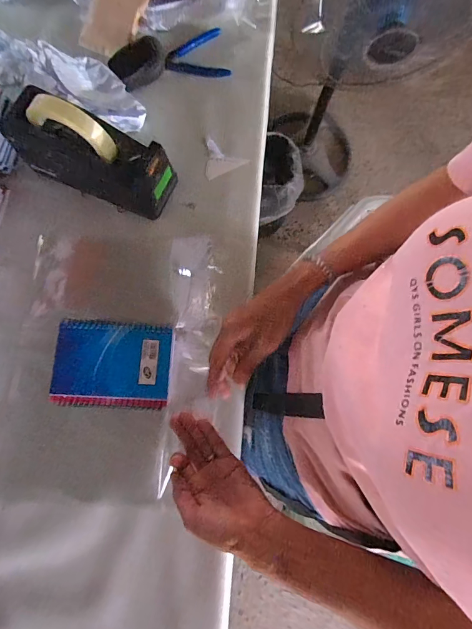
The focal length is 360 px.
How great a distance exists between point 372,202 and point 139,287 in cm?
57.3

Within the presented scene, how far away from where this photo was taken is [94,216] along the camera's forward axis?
19.65 inches

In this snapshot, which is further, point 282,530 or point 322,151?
point 322,151

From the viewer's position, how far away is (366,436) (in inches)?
9.45

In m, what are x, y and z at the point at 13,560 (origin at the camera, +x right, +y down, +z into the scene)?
(-0.249, 0.274, 0.415)

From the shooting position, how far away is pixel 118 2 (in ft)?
1.720

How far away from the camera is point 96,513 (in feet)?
1.435

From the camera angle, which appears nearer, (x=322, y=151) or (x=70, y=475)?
(x=70, y=475)

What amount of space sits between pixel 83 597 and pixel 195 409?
229 mm

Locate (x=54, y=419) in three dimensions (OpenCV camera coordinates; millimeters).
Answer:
(-229, 131, 459)

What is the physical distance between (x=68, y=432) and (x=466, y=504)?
42.8 cm

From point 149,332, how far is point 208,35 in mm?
484

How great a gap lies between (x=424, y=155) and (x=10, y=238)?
4.788ft

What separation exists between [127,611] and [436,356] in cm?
42.6

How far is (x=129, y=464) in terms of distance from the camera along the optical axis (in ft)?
1.498

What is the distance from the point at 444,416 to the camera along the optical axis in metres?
0.198

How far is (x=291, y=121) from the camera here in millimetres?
1341

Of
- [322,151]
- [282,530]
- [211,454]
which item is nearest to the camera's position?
[282,530]

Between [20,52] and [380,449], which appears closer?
[380,449]

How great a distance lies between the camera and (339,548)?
338 millimetres

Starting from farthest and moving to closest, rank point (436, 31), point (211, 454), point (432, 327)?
point (436, 31) > point (211, 454) > point (432, 327)

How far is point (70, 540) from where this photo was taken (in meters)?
0.427

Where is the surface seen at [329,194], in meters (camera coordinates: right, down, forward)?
(0.356, -0.462, 1.359)
